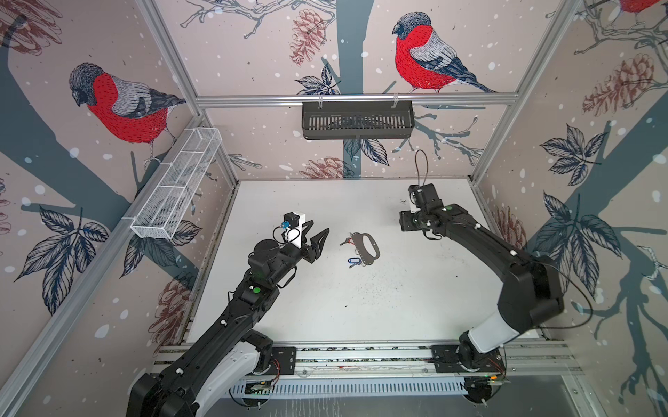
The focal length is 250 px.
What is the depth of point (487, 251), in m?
0.520
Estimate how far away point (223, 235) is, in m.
1.061
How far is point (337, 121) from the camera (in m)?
1.098
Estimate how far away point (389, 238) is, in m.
1.049
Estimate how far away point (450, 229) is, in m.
0.611
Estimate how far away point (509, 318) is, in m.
0.485
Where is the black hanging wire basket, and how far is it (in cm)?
(340, 120), 110.7 cm
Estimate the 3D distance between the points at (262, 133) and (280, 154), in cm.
12.3
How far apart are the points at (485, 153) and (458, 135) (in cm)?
16.6
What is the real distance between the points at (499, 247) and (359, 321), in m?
0.512
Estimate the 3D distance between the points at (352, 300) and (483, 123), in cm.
88.8
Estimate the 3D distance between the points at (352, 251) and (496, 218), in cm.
66.1
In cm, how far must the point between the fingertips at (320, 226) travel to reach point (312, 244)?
8.4
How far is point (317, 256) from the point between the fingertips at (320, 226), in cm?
9.6
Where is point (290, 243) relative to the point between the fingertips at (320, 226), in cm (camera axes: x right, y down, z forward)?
-7.2, 3.9, -7.4
